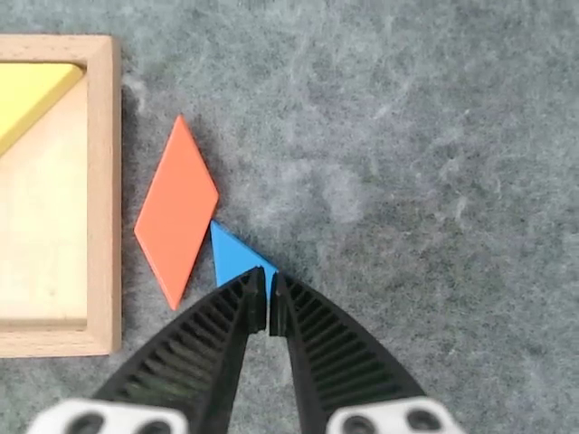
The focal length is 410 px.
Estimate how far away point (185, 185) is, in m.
0.158
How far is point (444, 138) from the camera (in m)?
0.172
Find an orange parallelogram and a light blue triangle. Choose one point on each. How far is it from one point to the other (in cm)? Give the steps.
Orange parallelogram: pixel (175, 210), depth ≈ 15.8 cm
Light blue triangle: pixel (234, 258), depth ≈ 16.0 cm
Offset in the image plane ≈ 2.9 cm
Depth offset = 16.0 − 15.8 = 0.2 cm
Total distance = √(offset in the image plane² + depth offset²) = √(2.9² + 0.2²) = 2.9 cm
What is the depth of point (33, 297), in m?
0.158
